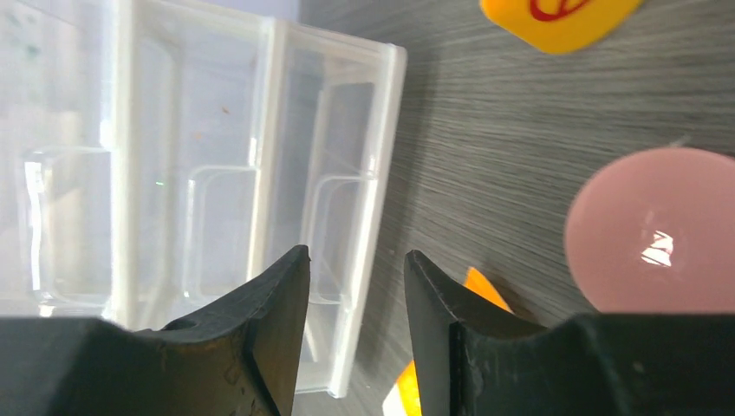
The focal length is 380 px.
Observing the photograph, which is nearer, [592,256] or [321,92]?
[592,256]

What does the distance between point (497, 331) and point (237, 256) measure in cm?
15.9

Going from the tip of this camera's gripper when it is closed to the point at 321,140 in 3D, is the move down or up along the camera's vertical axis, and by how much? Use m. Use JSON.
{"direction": "up", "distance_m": 0.057}

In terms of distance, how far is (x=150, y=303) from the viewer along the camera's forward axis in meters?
0.191

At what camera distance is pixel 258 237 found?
0.196 m

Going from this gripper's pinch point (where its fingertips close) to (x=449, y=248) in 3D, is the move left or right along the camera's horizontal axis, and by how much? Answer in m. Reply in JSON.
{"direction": "right", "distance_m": 0.050}

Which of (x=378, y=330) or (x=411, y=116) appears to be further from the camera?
(x=378, y=330)

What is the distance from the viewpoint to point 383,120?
0.675ft

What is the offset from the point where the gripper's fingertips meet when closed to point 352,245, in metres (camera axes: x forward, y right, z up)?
(0.071, -0.003, -0.001)

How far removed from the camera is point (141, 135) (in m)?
0.171

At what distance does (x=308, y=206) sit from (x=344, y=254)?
0.119 feet

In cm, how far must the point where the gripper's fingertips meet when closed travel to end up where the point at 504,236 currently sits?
7.3

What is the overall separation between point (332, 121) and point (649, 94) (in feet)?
0.454

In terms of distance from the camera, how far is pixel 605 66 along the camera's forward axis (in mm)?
135

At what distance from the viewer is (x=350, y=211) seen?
0.710ft

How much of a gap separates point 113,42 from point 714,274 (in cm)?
22.2

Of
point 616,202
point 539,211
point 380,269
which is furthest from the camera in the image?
point 380,269

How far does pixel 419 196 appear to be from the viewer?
0.231 meters

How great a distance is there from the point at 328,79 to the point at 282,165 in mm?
51

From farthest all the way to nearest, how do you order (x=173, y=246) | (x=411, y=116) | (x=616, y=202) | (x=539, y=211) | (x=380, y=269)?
(x=380, y=269) > (x=411, y=116) > (x=173, y=246) > (x=539, y=211) > (x=616, y=202)

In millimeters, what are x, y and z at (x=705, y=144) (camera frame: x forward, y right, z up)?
(109, 101, 20)

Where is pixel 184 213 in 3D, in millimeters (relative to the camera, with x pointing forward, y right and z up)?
(190, -91, 0)

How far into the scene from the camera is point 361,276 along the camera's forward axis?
0.231 meters

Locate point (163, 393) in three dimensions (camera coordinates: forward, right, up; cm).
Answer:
(4.7, -2.5, -2.3)

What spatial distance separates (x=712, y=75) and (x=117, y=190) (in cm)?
22.5

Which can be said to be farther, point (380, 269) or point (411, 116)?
point (380, 269)

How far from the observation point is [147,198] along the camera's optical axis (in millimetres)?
179
